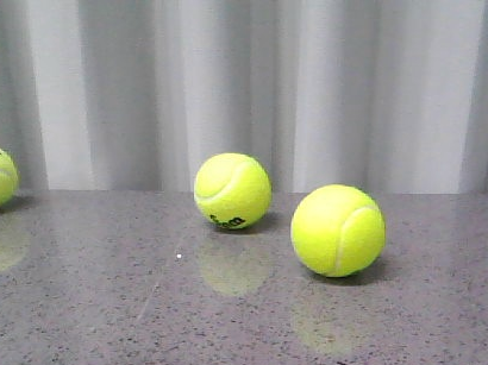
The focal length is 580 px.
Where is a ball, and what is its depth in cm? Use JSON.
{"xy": [338, 230], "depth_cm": 39.5}
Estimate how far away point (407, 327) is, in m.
0.36
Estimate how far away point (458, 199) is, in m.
0.64
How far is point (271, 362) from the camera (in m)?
0.32
